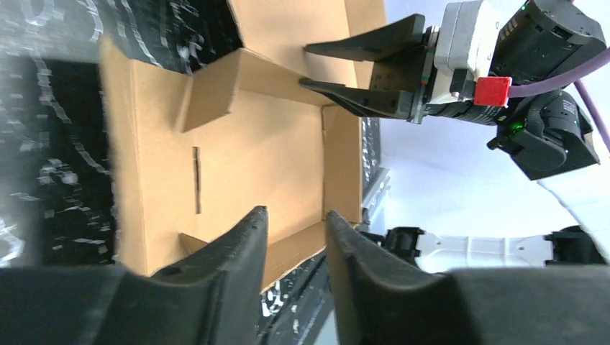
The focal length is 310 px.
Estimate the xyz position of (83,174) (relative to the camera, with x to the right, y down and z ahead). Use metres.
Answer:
(-0.140, -0.001, 0.199)

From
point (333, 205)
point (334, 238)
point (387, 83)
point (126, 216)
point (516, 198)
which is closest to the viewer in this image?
point (334, 238)

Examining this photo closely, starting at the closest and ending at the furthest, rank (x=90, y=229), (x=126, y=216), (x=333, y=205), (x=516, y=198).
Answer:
(x=90, y=229)
(x=126, y=216)
(x=333, y=205)
(x=516, y=198)

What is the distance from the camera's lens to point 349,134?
0.470 m

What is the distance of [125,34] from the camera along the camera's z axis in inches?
8.42

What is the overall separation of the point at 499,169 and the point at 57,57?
824mm

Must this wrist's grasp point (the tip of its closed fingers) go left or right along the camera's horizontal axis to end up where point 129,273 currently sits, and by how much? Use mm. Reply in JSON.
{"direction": "left", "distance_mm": 16}

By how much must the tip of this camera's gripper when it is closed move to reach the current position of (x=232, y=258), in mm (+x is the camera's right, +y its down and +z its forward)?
(-16, 5, -66)

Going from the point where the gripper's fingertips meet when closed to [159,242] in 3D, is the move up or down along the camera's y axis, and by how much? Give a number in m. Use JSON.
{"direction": "down", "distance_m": 0.037}

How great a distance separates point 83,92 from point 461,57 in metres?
0.243

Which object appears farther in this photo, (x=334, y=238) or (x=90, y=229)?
(x=90, y=229)

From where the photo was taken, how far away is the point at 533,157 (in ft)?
0.975

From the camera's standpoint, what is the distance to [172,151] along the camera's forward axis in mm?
256

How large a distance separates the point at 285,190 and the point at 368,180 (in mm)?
374

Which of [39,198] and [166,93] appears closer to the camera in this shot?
[39,198]

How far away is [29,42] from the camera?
16.9 cm

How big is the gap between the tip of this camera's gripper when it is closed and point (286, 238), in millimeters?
270

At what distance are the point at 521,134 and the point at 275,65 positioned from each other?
23.5 cm

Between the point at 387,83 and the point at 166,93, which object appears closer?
the point at 166,93

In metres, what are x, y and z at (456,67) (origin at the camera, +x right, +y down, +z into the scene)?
(0.106, -0.073, 0.208)

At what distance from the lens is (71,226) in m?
0.196

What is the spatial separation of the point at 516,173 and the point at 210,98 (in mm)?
747

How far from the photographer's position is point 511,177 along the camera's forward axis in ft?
2.372

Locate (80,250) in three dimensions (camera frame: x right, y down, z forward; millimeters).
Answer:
(-144, 49, 202)

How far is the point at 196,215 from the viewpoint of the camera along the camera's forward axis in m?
0.282

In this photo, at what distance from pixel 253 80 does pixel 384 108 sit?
0.127 m

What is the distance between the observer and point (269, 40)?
0.272 metres
